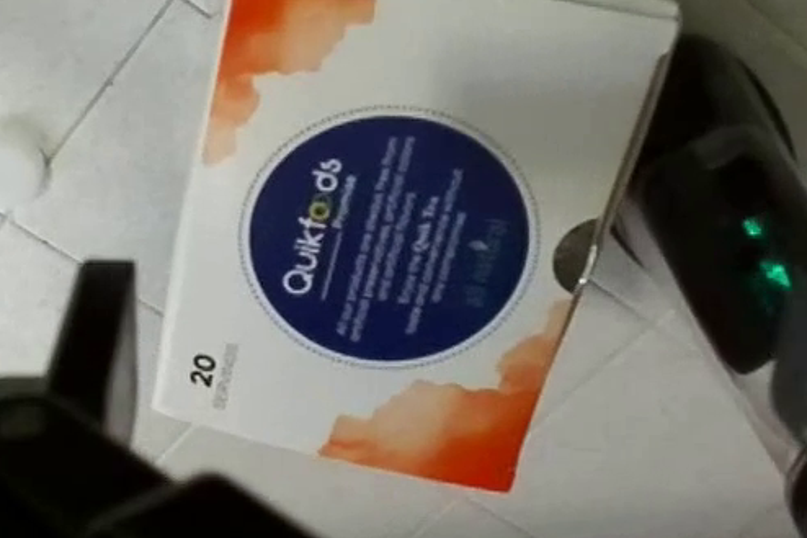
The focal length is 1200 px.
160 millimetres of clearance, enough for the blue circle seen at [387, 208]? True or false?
true

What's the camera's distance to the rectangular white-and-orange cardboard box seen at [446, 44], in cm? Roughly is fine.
26 centimetres

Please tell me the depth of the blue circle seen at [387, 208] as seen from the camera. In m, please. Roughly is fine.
0.27 metres

